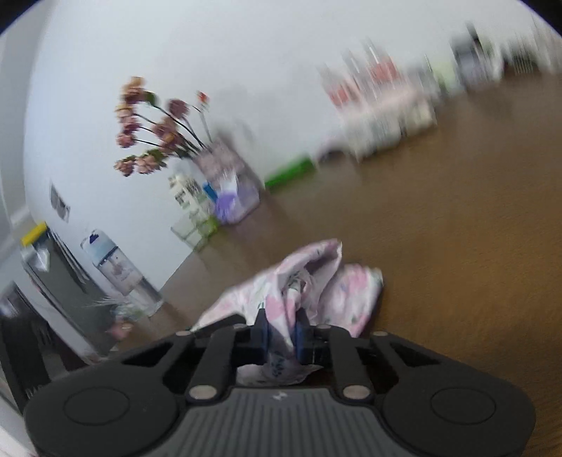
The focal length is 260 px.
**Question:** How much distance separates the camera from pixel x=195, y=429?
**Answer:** Roughly 4.3 centimetres from the viewpoint.

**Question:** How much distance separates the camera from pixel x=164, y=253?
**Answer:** Roughly 146.4 centimetres from the viewpoint.

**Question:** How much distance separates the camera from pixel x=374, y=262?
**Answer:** Roughly 21.0 centimetres from the viewpoint.

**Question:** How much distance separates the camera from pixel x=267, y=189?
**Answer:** Roughly 80.2 centimetres from the viewpoint.

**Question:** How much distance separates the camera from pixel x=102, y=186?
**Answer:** Roughly 129.3 centimetres from the viewpoint.

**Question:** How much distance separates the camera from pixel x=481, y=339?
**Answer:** Roughly 10.0 centimetres from the viewpoint.

